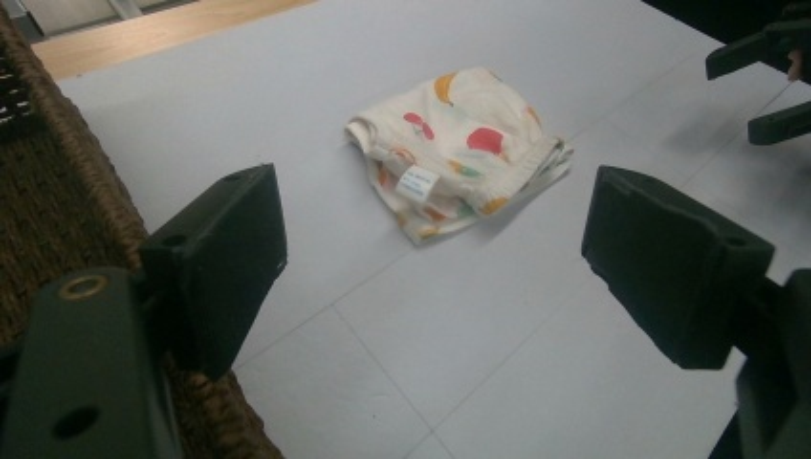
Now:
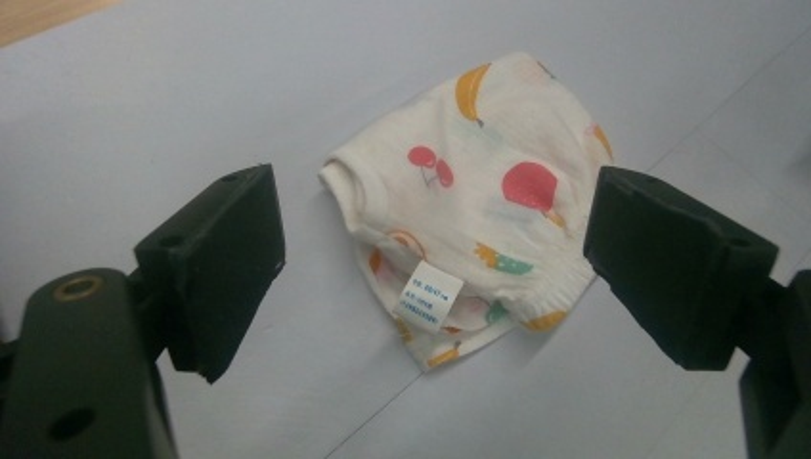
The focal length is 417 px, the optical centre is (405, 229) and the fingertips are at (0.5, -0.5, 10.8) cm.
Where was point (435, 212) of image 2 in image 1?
[422, 147]
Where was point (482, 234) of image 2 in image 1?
[453, 161]
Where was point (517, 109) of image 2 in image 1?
[476, 97]
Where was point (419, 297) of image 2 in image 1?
[412, 180]
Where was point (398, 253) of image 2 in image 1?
[398, 163]
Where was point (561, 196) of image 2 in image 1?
[505, 144]
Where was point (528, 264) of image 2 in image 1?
[482, 173]
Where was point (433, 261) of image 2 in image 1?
[420, 164]
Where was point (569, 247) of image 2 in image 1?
[509, 169]
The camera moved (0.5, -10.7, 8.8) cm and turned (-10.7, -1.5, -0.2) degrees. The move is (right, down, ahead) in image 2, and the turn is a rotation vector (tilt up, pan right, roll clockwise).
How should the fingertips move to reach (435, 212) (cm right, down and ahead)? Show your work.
Match in image 1: (422, 147)
Lens distortion: small
Without the rotation = (422, 147) rotated by (10.7, 1.5, 0.2) degrees = (435, 62)
Parallax in y = 62 - 212 = -150 px
Pixels from centre = 62 - 229 = -167 px
Depth = (focal length * move down - pixels from centre * move ahead) / parallax = (417 * (-10.7) - (-167) * 8.8) / (-150) = (-4461.9 - (-1469.6)) / (-150) = -2992.3 / (-150) = 19.9 cm
Right of the camera = (x - centre x) * depth / focal length = (435 - 405) * 19.9 / 417 = 1.4 cm
Down from the camera = (y - centre y) * depth / focal length = (212 - 229) * 19.9 / 417 = -0.8 cm
Offset = (right, down, depth) - fingertips = (1.4, -0.8, 19.9) - (0.5, -0.5, 10.8) = (0.9, -0.3, 9.1) cm
Would the fingertips close on that exact spot? no
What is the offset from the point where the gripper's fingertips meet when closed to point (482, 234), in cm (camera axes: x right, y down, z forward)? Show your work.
Match in image 1: (453, 161)
Lens distortion: small
Without the rotation = (453, 161) rotated by (10.7, 1.5, 0.2) degrees = (467, 77)
Parallax in y = 77 - 234 = -157 px
Pixels from centre = 77 - 229 = -152 px
Depth = (focal length * move down - pixels from centre * move ahead) / parallax = (417 * (-10.7) - (-152) * 8.8) / (-157) = (-4461.9 - (-1337.6)) / (-157) = -3124.3 / (-157) = 19.9 cm
Right of the camera = (x - centre x) * depth / focal length = (482 - 405) * 19.9 / 417 = 3.7 cm
Down from the camera = (y - centre y) * depth / focal length = (234 - 229) * 19.9 / 417 = 0.2 cm
Offset = (right, down, depth) - fingertips = (3.7, 0.2, 19.9) - (0.5, -0.5, 10.8) = (3.2, 0.7, 9.1) cm
Would the fingertips close on that exact spot? no
